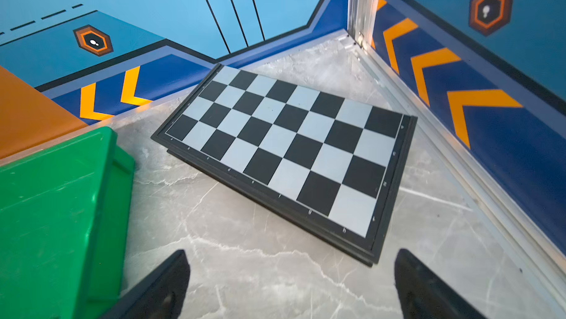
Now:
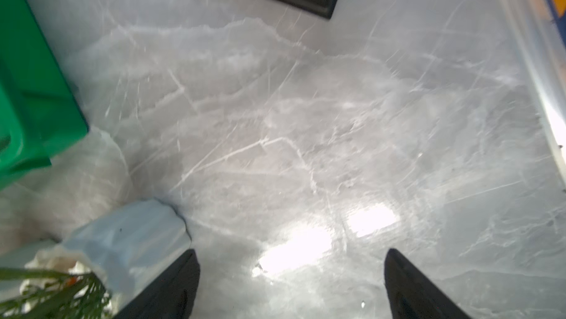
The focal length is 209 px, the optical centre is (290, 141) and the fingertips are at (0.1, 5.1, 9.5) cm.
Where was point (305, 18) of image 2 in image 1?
[348, 260]
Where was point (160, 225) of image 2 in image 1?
out of view
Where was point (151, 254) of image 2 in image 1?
out of view
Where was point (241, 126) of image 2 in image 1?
out of view
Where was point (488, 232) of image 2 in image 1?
out of view
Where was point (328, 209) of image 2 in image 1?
out of view
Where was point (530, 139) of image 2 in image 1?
out of view
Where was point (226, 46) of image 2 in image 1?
[274, 273]
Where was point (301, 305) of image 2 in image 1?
out of view
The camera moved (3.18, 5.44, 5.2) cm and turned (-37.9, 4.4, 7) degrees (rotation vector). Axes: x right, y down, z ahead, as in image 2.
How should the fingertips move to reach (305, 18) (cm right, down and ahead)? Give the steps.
Same point in image 1: (348, 260)
Lens distortion: small, but non-square pixels can throw off triangulation
Depth by eye: about 18.7 cm
Right of the camera: about 1.3 cm
Down from the camera: about -10.3 cm
Offset = (right, down, depth) - fingertips = (1.3, -10.3, 18.7) - (0.1, 5.1, 9.5) = (1.2, -15.4, 9.2) cm
Between the fingers? no
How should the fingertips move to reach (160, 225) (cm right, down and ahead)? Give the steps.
Same point in image 1: out of view, so can't triangulate
Depth by eye: about 19.9 cm
Right of the camera: about -12.5 cm
Down from the camera: about 7.4 cm
Offset = (right, down, depth) - fingertips = (-12.5, 7.4, 19.9) - (0.1, 5.1, 9.5) = (-12.6, 2.3, 10.4) cm
Between the fingers? no
